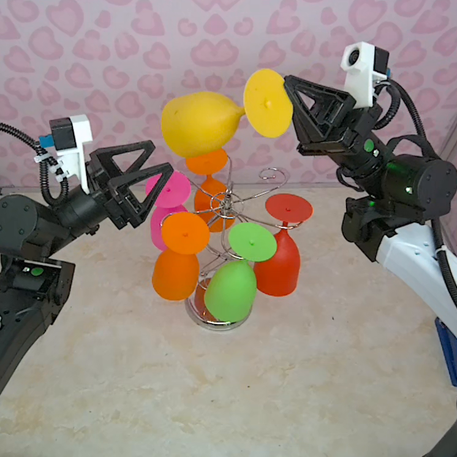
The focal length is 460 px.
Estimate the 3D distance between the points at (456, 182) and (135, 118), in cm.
75.3
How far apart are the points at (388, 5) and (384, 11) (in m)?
0.01
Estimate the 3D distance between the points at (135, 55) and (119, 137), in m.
0.22
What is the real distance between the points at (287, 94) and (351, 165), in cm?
12.1
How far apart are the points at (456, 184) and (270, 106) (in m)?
0.23
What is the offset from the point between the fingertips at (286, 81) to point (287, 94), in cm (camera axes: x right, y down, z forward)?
0.2, 1.4, 0.2
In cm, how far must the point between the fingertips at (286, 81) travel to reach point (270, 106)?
3.8
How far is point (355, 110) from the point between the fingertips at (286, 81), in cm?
9.1
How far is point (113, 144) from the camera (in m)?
1.16
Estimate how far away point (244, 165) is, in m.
1.22
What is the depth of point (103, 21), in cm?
92.7
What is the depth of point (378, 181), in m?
0.57
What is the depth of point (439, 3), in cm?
90.3
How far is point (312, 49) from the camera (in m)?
0.97
